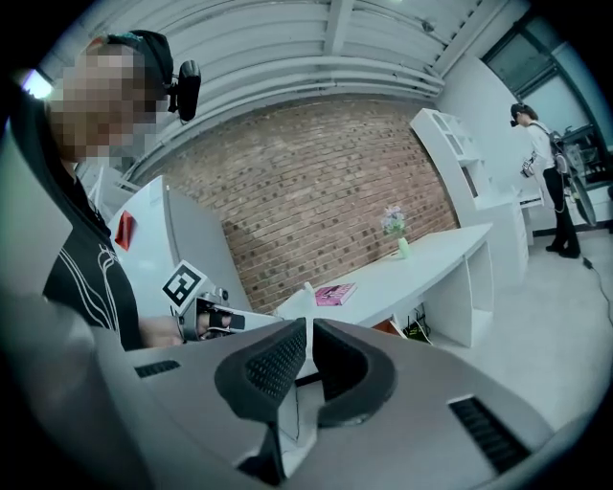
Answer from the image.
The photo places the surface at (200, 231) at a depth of 690 mm.
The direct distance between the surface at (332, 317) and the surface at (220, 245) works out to 816 mm.
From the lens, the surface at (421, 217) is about 1205 mm away.
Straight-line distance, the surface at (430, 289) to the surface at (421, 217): 713 mm.
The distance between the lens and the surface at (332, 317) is 538 mm.
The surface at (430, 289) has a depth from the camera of 885 mm.
